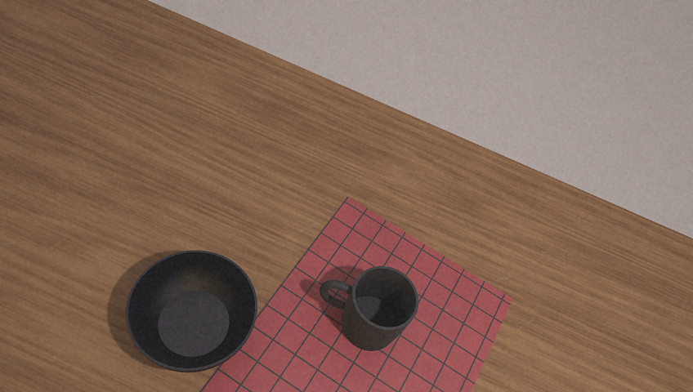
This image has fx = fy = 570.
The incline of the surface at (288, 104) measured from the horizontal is 0 deg.
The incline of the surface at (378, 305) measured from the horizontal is 0 deg.
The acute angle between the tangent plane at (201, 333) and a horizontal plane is 0 deg.
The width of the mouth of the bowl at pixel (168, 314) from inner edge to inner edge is 5.2 inches.
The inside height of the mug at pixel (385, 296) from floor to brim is 3.0 inches.
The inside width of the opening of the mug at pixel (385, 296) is 2.8 inches.
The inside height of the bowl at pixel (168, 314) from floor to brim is 1.9 inches.
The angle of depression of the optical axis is 55 deg.
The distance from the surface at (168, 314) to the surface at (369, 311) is 9.4 inches.
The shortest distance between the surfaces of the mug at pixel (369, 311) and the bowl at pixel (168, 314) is 3.0 inches.
